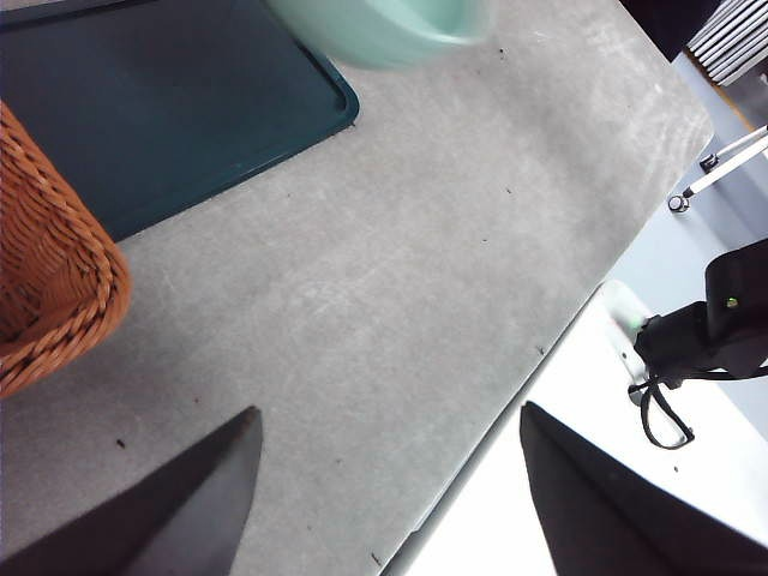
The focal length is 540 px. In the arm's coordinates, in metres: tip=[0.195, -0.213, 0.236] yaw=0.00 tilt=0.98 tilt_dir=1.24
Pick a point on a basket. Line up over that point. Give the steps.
Basket: pixel (48, 288)
Going straight down, the gripper lands at: (221, 535)
Gap right in the image ≈ -0.107 m
Gap up in the image ≈ 0.104 m
Image right, in the arm's axes = (cos(yaw), sin(yaw)) = (cos(0.00), sin(0.00)) = (1.000, 0.000)
Image up, in the arm's axes = (-sin(yaw), cos(yaw)) = (0.000, 1.000)
Move = gap right × image right + gap up × image up = -0.107 × (1.000, 0.000) + 0.104 × (0.000, 1.000) = (-0.107, 0.104) m
New position = tip + move = (0.195, -0.213) + (-0.107, 0.104) = (0.088, -0.109) m
Length of the move = √((-0.107)² + 0.104²) = 0.149 m
Lined up to begin with (within 0.02 m)? 0.149 ≥ 0.02, so no
